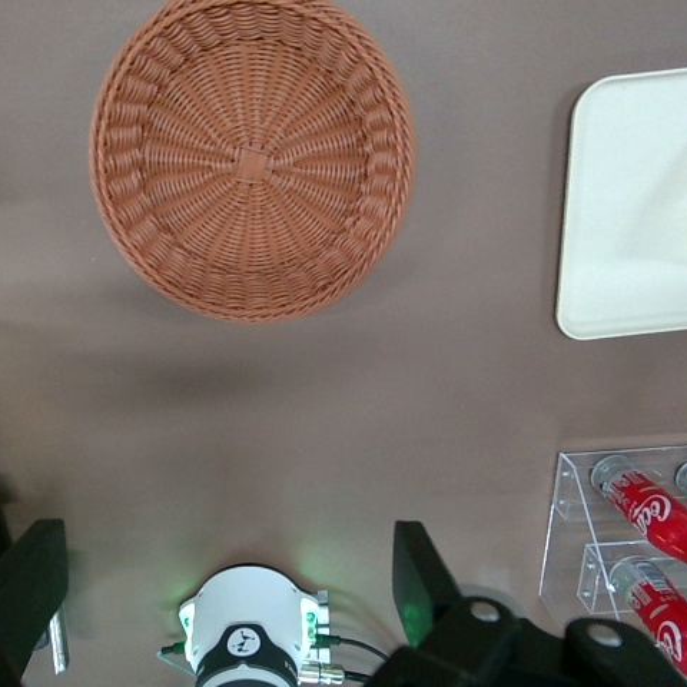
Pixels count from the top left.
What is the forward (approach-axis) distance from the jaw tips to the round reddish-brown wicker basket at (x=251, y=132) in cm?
40.3
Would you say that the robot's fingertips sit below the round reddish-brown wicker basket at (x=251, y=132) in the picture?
yes
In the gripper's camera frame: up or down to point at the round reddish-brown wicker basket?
up
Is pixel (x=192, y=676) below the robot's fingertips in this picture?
yes
